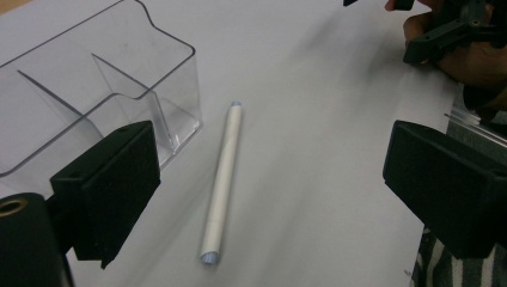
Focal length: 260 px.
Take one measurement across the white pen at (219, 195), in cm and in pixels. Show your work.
Physical span ≈ 14.5 cm
Edge pixels: (208, 264), (234, 102)
Apparent span = sqrt((234 - 208)^2 + (264 - 102)^2) = 164 px
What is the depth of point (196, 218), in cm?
20.8
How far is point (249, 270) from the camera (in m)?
0.190
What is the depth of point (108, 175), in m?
0.066
